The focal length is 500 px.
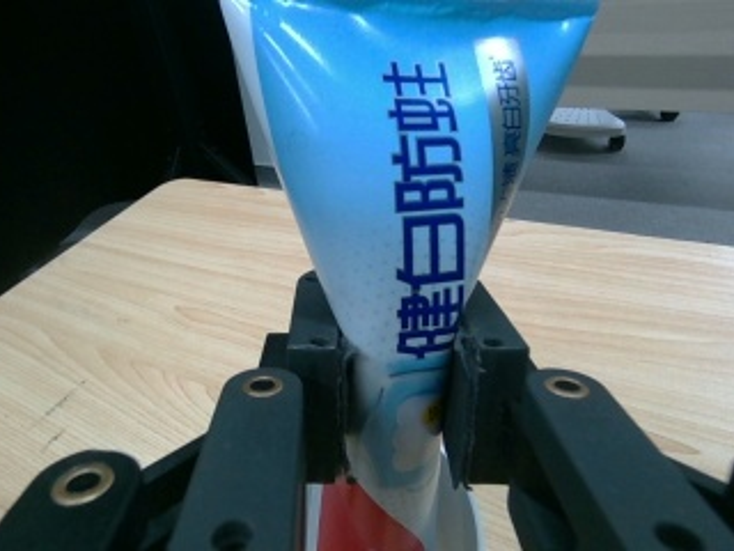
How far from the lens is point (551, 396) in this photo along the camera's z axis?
70mm

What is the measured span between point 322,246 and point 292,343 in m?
0.015

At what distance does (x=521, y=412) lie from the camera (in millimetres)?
74

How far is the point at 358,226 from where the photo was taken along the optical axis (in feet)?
0.240

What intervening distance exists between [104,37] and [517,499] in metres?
1.630

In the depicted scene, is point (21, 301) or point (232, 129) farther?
point (232, 129)

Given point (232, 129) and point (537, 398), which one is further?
point (232, 129)

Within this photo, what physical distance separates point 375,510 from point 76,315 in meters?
0.352

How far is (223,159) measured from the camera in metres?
1.528

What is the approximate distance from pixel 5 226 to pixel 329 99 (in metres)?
1.521

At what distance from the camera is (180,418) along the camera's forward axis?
280 millimetres

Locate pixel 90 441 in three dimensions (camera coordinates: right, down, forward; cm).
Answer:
(-15.6, 9.4, 27.2)

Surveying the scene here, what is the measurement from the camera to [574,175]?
1696mm

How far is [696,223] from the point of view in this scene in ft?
4.645

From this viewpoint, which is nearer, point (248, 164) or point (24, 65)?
point (24, 65)

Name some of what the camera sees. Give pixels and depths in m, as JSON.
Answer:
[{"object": "toothpaste tube", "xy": [404, 207], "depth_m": 0.072}]

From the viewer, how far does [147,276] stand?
40.0 centimetres

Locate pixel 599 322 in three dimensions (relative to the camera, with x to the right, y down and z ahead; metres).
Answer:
(0.145, 0.029, 0.318)
